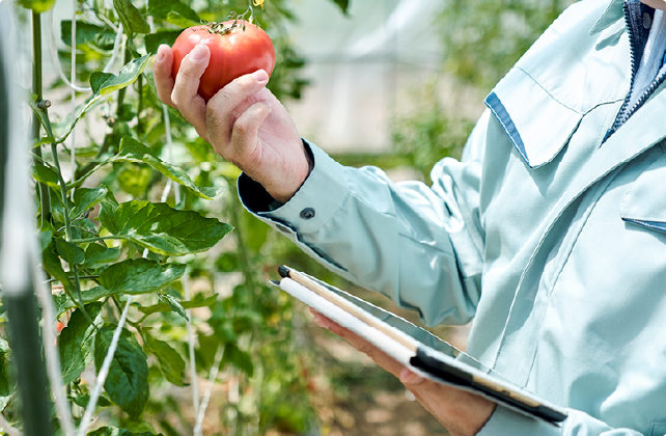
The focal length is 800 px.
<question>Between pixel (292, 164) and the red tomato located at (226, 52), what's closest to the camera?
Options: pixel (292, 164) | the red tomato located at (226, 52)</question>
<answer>the red tomato located at (226, 52)</answer>
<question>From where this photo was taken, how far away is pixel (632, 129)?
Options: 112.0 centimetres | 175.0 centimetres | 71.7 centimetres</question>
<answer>71.7 centimetres</answer>
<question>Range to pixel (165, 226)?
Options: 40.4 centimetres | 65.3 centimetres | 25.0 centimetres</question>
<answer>65.3 centimetres</answer>
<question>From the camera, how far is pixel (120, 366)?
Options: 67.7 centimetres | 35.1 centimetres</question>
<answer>67.7 centimetres</answer>
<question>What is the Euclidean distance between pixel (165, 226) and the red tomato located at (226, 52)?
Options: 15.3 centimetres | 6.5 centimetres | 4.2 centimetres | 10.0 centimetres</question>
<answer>15.3 centimetres</answer>
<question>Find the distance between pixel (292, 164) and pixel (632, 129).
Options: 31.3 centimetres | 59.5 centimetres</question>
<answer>31.3 centimetres</answer>
